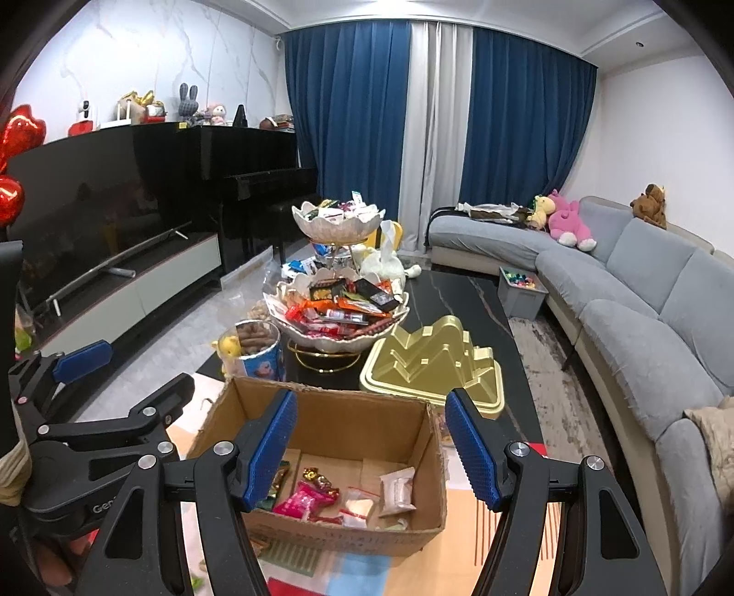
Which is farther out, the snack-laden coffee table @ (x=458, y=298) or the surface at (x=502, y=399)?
The snack-laden coffee table @ (x=458, y=298) is deeper.

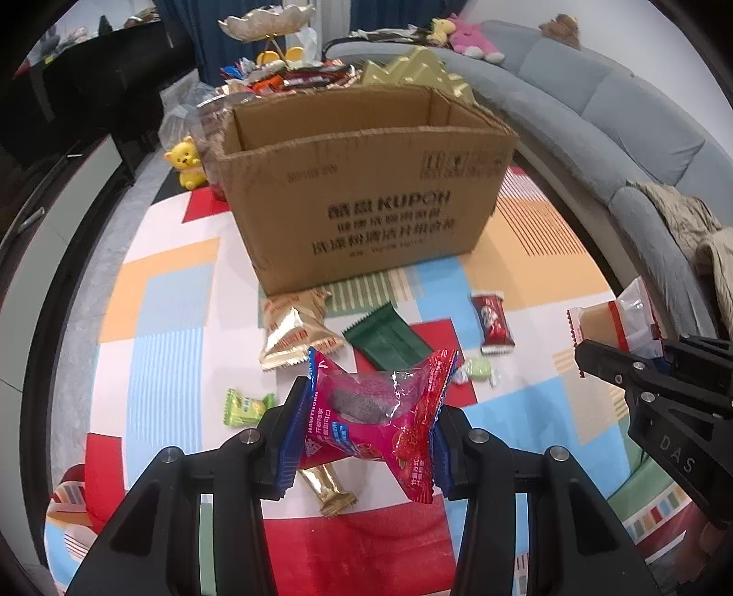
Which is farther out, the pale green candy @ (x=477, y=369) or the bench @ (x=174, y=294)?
The bench is deeper.

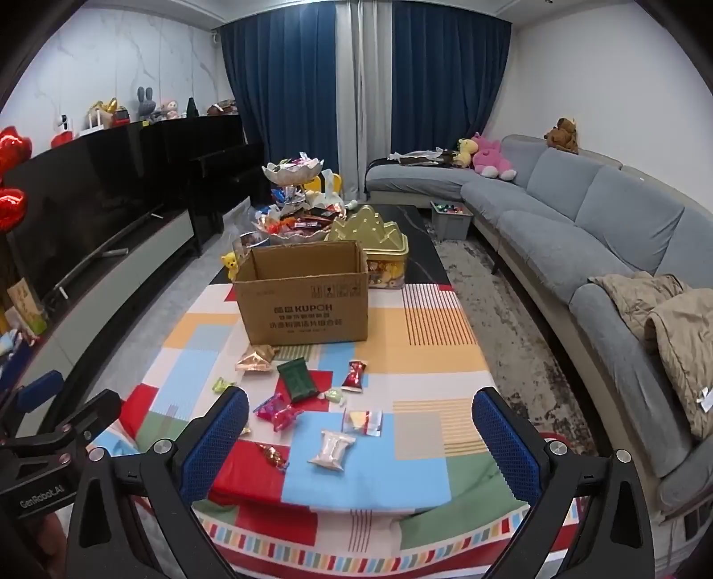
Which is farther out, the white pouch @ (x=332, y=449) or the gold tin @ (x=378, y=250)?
The gold tin is deeper.

